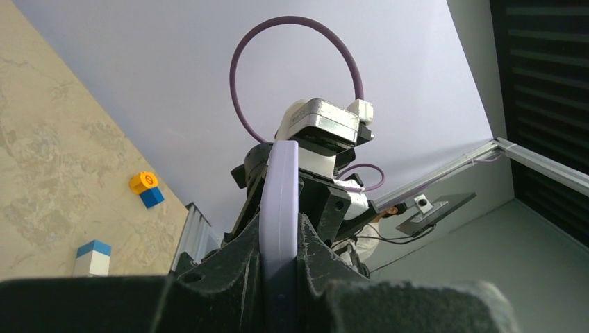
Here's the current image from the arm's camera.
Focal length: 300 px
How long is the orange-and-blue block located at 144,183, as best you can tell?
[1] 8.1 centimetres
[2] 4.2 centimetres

1

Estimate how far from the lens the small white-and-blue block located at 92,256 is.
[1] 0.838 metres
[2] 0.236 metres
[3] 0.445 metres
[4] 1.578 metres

3

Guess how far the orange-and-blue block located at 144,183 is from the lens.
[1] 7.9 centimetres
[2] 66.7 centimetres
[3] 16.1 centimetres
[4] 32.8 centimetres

2

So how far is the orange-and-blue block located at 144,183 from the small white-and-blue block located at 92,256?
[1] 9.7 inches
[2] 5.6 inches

1

